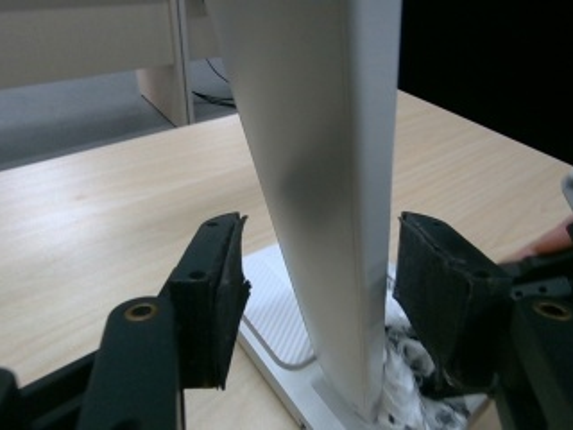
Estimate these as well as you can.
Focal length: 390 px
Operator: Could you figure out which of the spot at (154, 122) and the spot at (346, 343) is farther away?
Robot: The spot at (154, 122)
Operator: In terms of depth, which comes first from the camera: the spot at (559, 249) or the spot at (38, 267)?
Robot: The spot at (559, 249)
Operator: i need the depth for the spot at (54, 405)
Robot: 2.5 inches
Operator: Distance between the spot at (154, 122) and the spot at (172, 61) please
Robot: 15.1 inches
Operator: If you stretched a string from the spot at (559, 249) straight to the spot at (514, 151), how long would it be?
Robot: 14.4 inches
